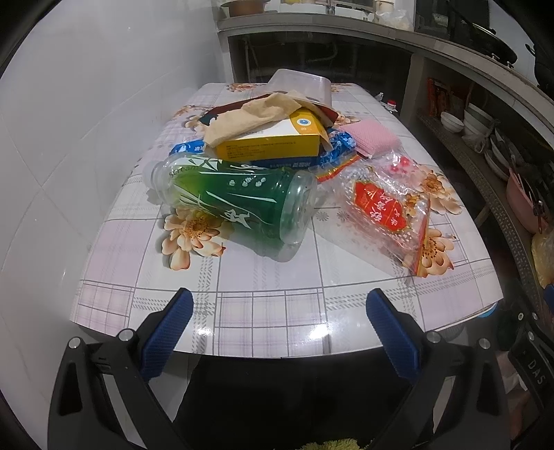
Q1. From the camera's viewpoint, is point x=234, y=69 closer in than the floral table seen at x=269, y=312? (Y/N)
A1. N

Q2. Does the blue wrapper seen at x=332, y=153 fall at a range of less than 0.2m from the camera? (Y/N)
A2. N

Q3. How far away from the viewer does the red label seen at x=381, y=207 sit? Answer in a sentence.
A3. From where the picture was taken, the red label seen at x=381, y=207 is about 0.219m away.

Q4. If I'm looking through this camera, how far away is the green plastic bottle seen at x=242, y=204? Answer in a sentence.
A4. The estimated depth of the green plastic bottle seen at x=242, y=204 from the camera is 0.181m.

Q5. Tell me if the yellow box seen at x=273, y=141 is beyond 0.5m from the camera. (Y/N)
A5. N

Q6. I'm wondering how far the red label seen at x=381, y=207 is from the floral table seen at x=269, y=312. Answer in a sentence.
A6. The actual distance between the floral table seen at x=269, y=312 and the red label seen at x=381, y=207 is close to 0.163m.

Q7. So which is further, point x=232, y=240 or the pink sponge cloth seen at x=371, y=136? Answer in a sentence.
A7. Ranking point x=232, y=240 and the pink sponge cloth seen at x=371, y=136 by depth, the farther comes out as the pink sponge cloth seen at x=371, y=136.

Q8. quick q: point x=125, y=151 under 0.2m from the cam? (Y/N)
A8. N

